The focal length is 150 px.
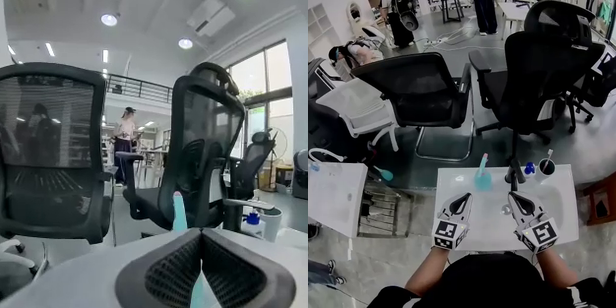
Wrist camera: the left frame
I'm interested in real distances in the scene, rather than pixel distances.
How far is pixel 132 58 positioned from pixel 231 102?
576.4 cm

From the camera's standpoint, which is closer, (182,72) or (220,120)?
(220,120)

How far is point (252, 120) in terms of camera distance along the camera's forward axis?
153.23 inches

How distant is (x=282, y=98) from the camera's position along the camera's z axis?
2875 millimetres

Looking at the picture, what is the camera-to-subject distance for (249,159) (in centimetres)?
133.9

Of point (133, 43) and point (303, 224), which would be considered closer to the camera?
point (303, 224)

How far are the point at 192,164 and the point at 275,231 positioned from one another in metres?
0.447

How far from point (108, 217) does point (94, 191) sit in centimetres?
17.4

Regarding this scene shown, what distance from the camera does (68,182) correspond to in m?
0.561

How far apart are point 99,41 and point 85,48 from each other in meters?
0.558

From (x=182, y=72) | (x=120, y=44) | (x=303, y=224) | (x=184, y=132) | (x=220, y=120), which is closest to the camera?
(x=184, y=132)

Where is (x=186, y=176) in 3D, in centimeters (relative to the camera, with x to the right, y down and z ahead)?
(14.6, 10.5, 66.9)

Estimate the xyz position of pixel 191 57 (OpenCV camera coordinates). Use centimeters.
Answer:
(137.2, -413.3, 555.7)

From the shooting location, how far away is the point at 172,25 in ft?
13.803

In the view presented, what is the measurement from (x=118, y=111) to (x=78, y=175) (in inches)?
205.74

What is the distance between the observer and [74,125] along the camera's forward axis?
493 mm

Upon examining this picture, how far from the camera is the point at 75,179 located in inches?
22.22

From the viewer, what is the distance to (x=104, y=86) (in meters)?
0.454

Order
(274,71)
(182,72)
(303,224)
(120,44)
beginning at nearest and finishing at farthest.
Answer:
(303,224), (274,71), (120,44), (182,72)

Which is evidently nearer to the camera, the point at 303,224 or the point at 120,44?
the point at 303,224

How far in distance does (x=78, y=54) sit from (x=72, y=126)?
5941 mm

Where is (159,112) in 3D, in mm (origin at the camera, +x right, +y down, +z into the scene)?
(192, -1608, 5753)

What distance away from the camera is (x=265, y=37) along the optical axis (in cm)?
292.9
